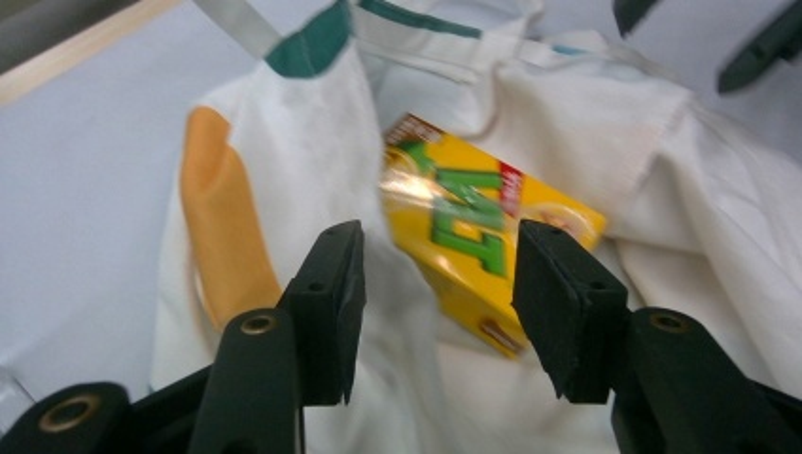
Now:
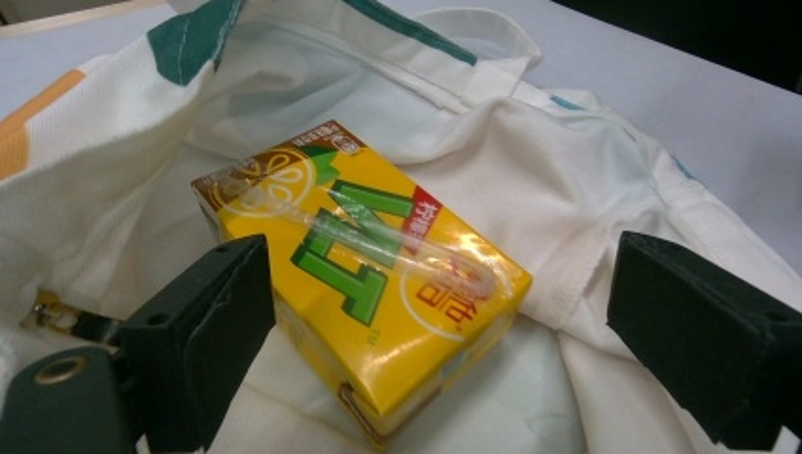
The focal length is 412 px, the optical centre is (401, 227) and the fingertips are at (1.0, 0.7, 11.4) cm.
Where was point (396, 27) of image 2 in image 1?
[408, 22]
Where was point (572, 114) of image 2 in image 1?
[566, 60]
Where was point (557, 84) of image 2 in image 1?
[562, 27]
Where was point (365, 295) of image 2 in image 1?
[492, 255]
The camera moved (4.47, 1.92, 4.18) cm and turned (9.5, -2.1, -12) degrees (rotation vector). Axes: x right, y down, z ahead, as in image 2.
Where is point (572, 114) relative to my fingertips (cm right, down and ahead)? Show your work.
Match in image 1: (566, 60)
Lens distortion: small
With the camera's turn undone = (566, 60) rotated by (-9.5, 2.1, 12) degrees = (599, 170)
Shift in y = 170 - 114 = 56 px
Pixels from centre = 170 - 227 = -57 px
Depth = (focal length * move down - pixels from centre * move ahead) / shift = (412 * 1.92 - (-57) * 4.18) / 56 = (791.04 - (-238.26)) / 56 = 1029.3 / 56 = 18.4 cm
Right of the camera = (x - centre x) * depth / focal length = (572 - 401) * 18.4 / 412 = 7.6 cm
Down from the camera = (y - centre y) * depth / focal length = (114 - 227) * 18.4 / 412 = -5.0 cm
From the fingertips = (right, down, depth) - fingertips = (7.6, -5.0, 18.4) - (1.0, 0.7, 11.4) = (6.6, -5.7, 7.0) cm
Would the fingertips close on that exact spot? no
